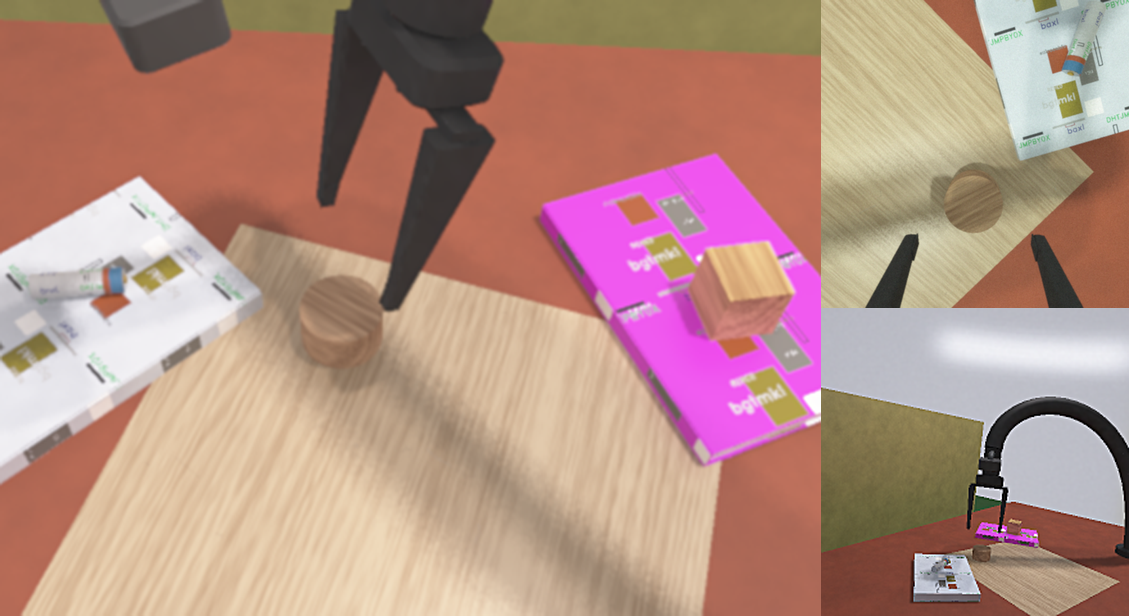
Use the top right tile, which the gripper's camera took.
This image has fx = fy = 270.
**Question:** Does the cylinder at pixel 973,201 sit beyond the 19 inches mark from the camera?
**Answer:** no

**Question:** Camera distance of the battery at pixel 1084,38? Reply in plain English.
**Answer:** Measured from the camera, the battery at pixel 1084,38 is 19.1 centimetres away.

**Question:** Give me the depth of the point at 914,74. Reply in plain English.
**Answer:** Looking through the camera, the point at 914,74 is about 22.2 centimetres away.

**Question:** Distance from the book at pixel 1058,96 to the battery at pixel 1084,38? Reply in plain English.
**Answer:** The distance from the battery at pixel 1084,38 to the book at pixel 1058,96 is 4.4 centimetres.

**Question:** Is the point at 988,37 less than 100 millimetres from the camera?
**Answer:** no

